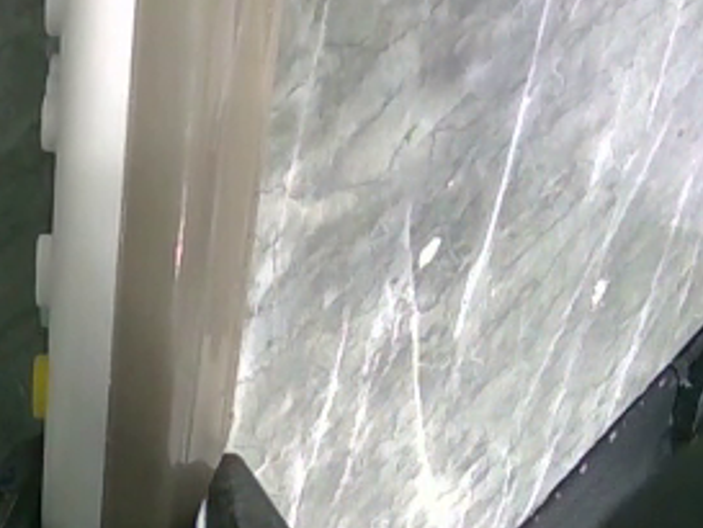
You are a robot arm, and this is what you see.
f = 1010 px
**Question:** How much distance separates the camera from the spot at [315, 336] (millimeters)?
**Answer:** 202 millimeters

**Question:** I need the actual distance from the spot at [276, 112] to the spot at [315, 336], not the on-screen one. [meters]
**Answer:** 0.051 meters

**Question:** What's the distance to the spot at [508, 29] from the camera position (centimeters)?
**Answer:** 22.3 centimeters

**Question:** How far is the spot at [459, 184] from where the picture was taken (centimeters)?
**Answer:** 22.8 centimeters

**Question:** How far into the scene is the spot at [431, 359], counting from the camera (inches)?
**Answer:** 9.7 inches

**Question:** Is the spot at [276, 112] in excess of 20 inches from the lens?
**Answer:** No

